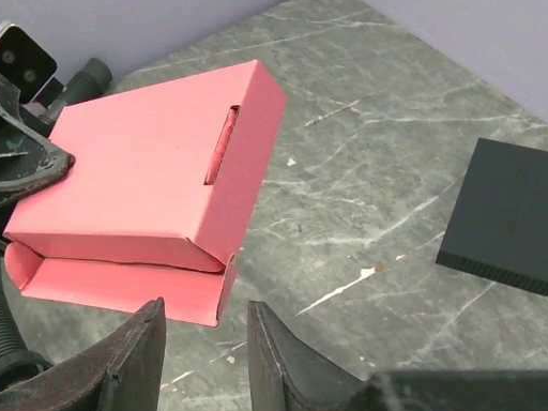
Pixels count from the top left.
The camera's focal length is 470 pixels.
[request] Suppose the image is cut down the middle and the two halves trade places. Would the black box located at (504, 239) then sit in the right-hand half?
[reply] no
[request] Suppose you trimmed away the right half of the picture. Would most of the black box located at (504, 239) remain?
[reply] no
